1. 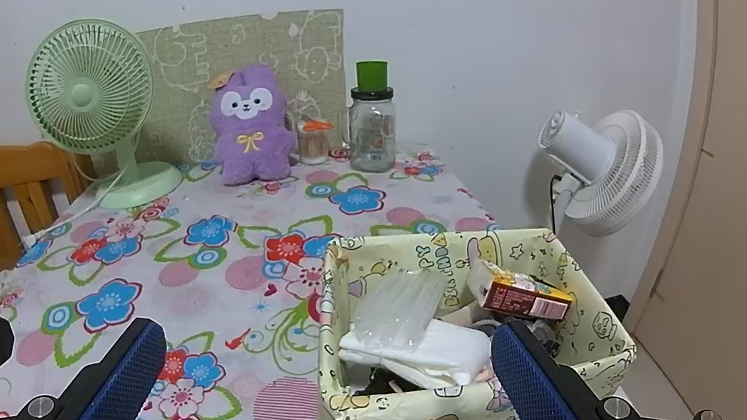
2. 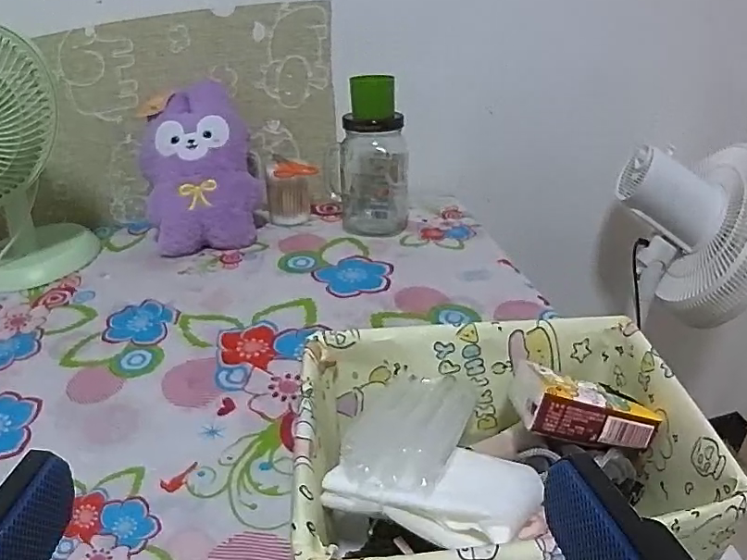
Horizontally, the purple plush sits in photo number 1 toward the left.
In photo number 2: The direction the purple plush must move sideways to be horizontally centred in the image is right.
